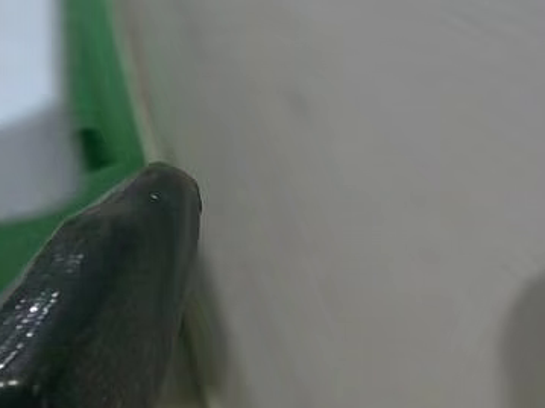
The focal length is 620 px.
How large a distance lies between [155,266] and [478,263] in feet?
0.456

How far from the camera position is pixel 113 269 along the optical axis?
7.1 centimetres

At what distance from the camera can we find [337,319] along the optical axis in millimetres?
343

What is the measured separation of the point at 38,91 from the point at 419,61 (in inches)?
5.82

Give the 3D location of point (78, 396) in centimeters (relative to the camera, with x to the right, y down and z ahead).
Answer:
(-1.9, 1.9, 6.4)

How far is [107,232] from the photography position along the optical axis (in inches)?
3.00

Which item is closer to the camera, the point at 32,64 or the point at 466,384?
the point at 466,384

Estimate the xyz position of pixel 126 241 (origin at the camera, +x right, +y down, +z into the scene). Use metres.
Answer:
(-0.017, 0.004, 0.076)

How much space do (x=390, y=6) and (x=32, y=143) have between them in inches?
5.57

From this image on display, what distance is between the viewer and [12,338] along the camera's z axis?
6.3 centimetres

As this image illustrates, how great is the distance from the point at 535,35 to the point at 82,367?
0.432 ft

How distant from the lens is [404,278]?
0.819 ft

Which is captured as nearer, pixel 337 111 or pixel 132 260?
pixel 132 260

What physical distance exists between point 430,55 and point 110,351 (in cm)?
15.8

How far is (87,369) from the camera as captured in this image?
65 millimetres

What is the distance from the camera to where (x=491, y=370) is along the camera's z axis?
20.0cm

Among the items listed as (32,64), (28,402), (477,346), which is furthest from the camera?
(32,64)

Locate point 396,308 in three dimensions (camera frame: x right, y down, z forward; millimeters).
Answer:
(54, 45, 264)

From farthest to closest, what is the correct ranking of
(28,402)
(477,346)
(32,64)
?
(32,64)
(477,346)
(28,402)

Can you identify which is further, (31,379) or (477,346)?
(477,346)

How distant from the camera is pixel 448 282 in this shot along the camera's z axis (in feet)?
0.703

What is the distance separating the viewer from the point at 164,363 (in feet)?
0.286
